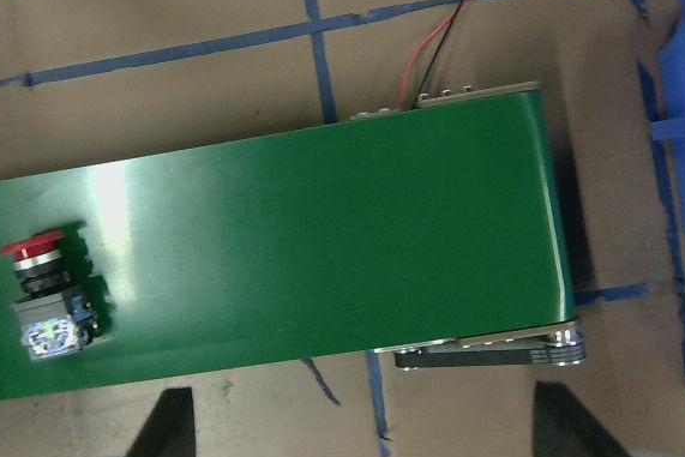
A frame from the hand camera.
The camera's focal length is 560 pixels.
The approach depth from the fingertips to the red-capped button @ column 37, row 245 is about 20 cm.
The left/right gap between the gripper fingers and the red-capped button @ column 37, row 245 measures 20 cm left.
